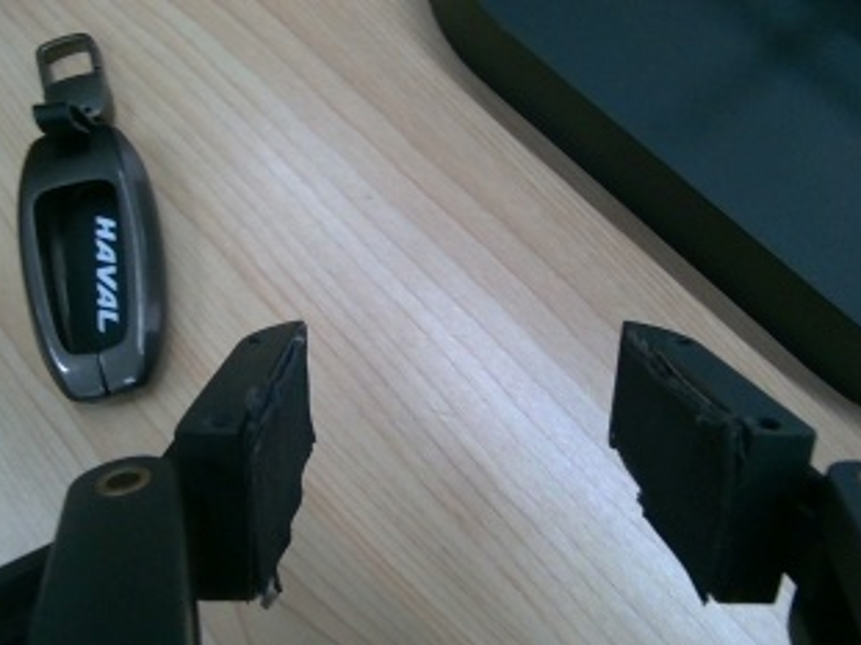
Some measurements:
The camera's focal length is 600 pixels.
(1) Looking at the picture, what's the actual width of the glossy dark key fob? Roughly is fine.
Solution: 4 cm.
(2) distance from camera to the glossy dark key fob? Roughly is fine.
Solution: 18 cm.
